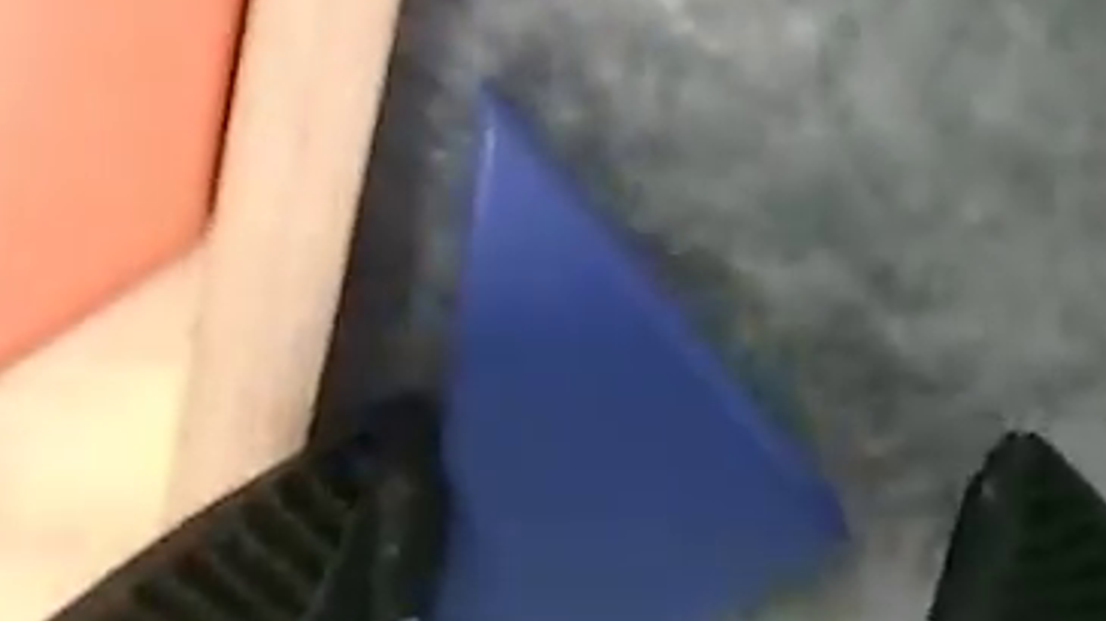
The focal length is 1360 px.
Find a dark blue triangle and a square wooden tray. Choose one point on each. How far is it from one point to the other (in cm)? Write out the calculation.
Dark blue triangle: pixel (580, 413), depth ≈ 10.9 cm
Square wooden tray: pixel (337, 46), depth ≈ 9.8 cm
Gap in the image plane ≈ 3.3 cm
Depth gap = 10.9 − 9.8 = 1.1 cm
Straight-line distance = √(gap in the image plane² + depth gap²) = √(3.3² + 1.1²) = 3.5 cm
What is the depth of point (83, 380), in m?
0.11
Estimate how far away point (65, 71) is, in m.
0.10
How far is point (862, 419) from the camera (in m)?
0.12
